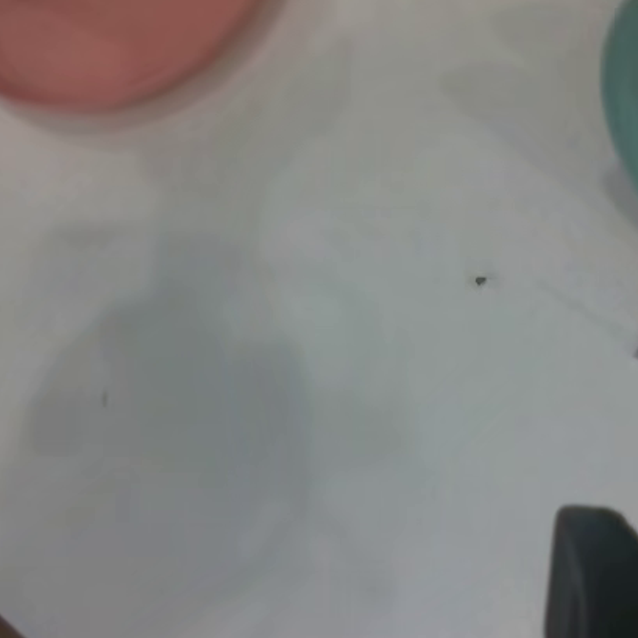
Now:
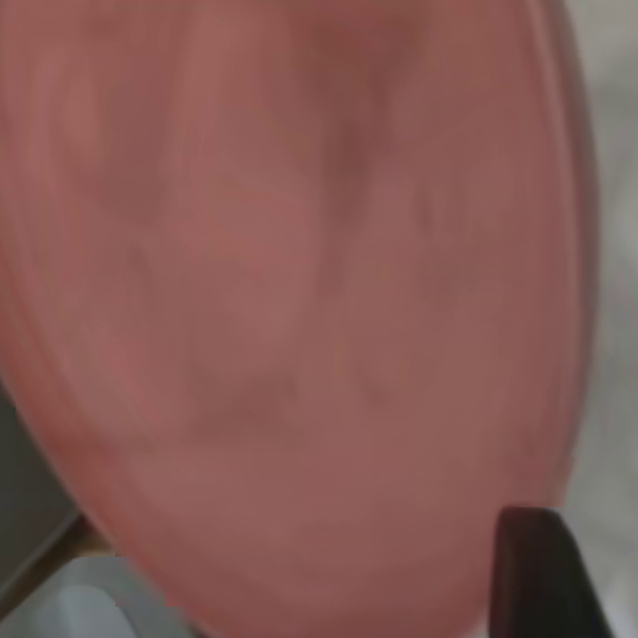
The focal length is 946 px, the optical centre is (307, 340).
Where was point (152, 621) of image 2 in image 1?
out of view
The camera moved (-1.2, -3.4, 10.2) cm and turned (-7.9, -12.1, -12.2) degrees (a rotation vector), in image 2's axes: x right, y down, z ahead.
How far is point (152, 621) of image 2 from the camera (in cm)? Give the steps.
Same point in image 1: out of view, so can't triangulate
Estimated depth ≈ 74.0 cm
